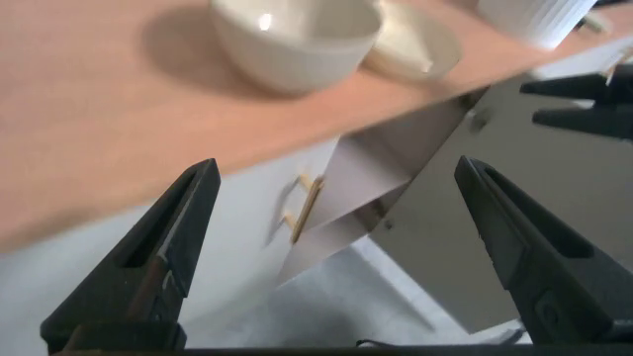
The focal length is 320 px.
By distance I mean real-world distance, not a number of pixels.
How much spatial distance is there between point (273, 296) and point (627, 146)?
0.84 m

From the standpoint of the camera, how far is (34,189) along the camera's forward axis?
17.6 cm

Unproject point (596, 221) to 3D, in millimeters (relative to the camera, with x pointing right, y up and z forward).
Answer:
(501, -68, 568)

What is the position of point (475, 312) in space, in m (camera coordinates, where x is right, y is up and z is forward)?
(0.433, -0.355, 0.871)

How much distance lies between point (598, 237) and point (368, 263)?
2.080ft

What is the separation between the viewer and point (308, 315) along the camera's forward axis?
933 millimetres

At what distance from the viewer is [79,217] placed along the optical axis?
17.2 centimetres

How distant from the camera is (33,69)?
231 mm

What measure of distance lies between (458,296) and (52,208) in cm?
93.8

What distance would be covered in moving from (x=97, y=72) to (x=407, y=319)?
105.1cm

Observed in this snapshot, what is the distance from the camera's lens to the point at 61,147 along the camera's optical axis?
0.20 meters

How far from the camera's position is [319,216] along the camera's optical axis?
667 millimetres

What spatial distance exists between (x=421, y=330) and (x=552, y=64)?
2.704ft

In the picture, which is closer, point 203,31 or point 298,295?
point 203,31

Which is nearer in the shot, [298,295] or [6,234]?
[6,234]

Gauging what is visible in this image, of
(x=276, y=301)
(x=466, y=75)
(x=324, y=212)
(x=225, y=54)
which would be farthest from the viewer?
(x=276, y=301)

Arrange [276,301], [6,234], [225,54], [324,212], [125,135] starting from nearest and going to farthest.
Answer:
[6,234], [125,135], [225,54], [324,212], [276,301]

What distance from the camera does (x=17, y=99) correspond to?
0.21 metres

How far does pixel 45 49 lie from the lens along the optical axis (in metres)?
0.25

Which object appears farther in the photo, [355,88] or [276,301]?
[276,301]

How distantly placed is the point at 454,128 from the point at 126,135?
2.041 ft

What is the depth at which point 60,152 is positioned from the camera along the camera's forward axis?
0.19 meters

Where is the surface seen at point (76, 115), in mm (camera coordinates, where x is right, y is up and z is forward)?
(-162, 46, 216)
